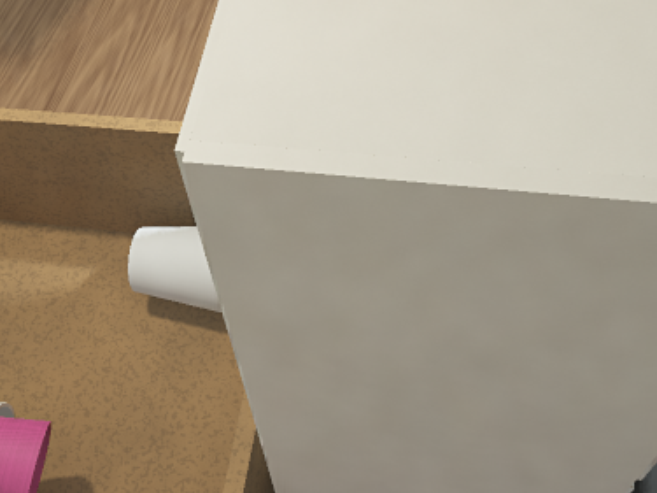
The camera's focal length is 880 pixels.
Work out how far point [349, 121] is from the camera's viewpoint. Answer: 0.272 m
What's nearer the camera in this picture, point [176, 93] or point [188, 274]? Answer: Point [188, 274]
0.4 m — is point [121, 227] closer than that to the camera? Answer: No
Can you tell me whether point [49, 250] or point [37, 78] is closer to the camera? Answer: Point [49, 250]
